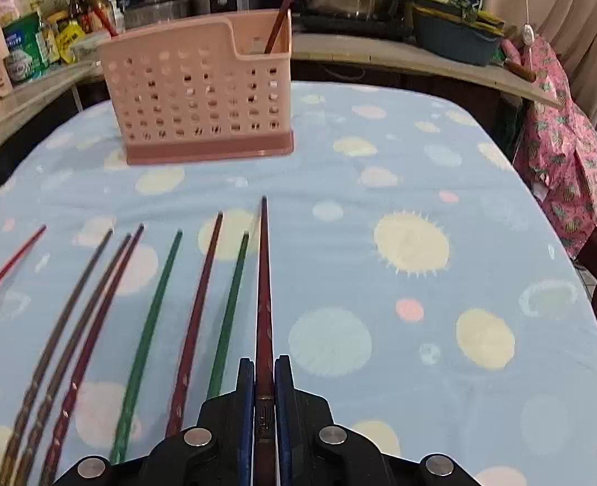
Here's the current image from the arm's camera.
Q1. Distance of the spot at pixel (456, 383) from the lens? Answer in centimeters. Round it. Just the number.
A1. 17

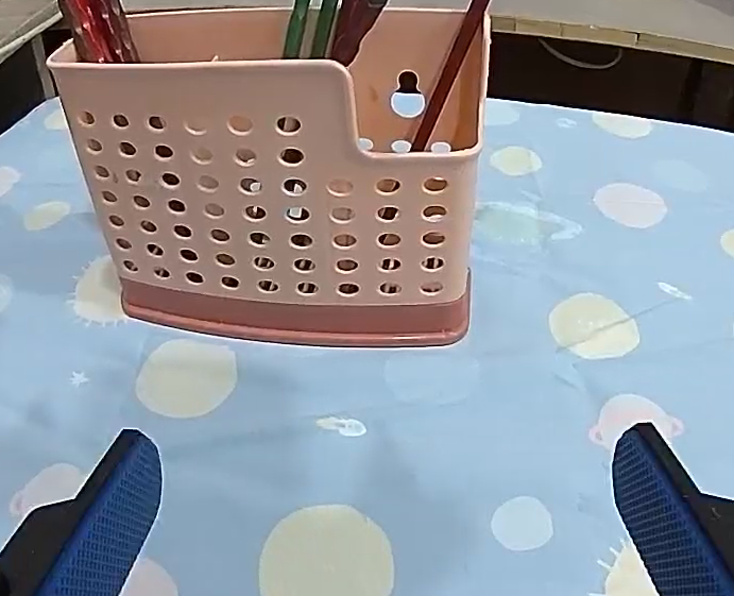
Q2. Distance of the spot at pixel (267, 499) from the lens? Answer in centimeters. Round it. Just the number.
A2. 26

